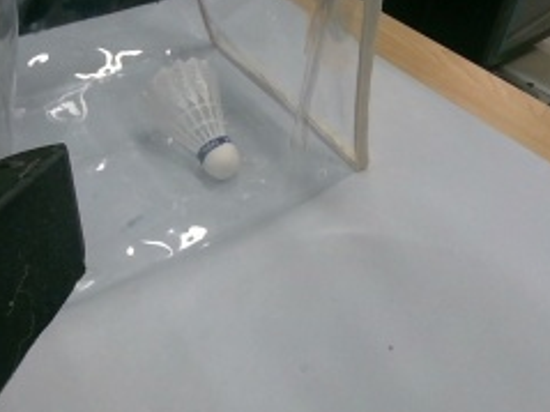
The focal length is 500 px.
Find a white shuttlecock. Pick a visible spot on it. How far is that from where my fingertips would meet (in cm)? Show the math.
Where the fingertips would meet: pixel (331, 199), depth ≈ 11.2 cm
White shuttlecock: pixel (196, 120), depth ≈ 33.6 cm
Ahead = object depth − fingertip depth = 33.6 − 11.2 = 22.4 cm
Right of the fingertips ≈ -7.2 cm
Down from the fingertips ≈ -3.9 cm
Distance = √(ahead² + right² + down²) = √(22.4² + (-7.2)² + (-3.9)²) = 23.8 cm
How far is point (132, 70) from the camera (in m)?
0.432
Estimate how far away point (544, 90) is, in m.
1.744
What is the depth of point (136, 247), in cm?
29.8
